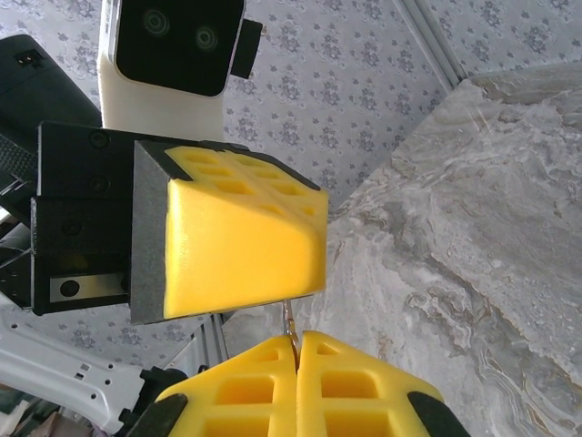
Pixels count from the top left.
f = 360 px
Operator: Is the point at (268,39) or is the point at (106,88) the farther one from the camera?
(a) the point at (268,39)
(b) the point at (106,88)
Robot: a
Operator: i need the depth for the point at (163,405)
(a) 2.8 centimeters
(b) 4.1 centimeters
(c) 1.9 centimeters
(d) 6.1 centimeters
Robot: d
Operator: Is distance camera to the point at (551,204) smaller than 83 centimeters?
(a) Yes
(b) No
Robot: a
